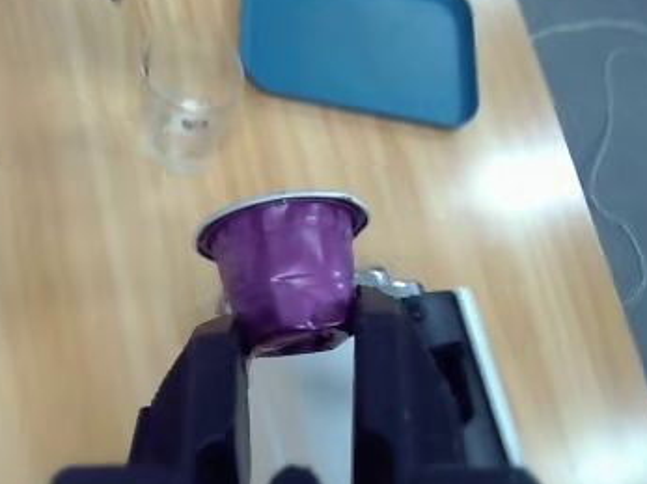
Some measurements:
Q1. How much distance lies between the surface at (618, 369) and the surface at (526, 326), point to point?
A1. 107 mm

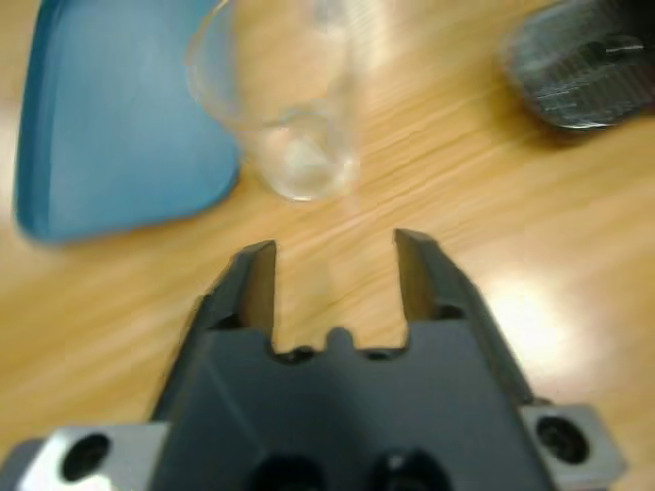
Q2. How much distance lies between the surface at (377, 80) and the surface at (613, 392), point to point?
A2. 233 mm

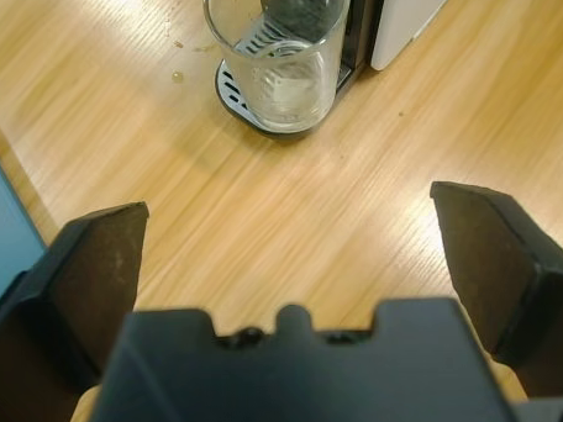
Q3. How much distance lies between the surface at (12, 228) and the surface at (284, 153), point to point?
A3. 216 mm

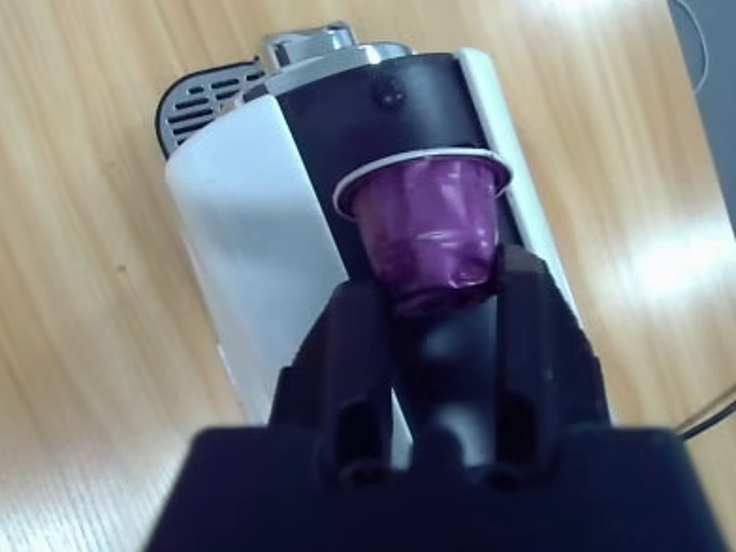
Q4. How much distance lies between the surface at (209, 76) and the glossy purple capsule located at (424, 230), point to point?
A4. 239 mm

